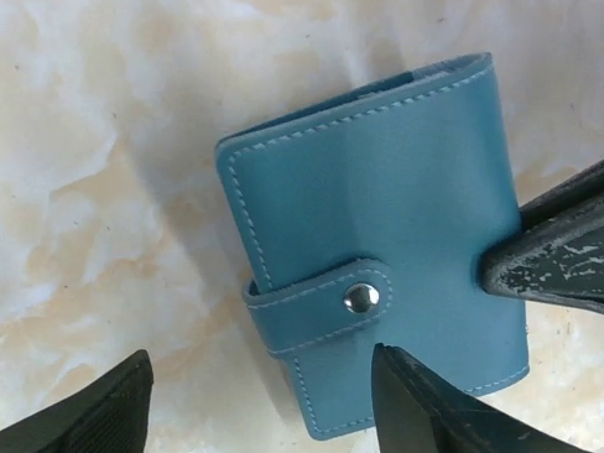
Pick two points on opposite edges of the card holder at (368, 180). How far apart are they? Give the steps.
Real span ≈ 8.0 cm
Edges: (244, 290), (518, 213)
Apparent span = √((518 - 244)² + (290 - 213)²) = 285 px
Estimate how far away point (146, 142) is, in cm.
16.3
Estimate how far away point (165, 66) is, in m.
0.162
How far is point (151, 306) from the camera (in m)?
0.171
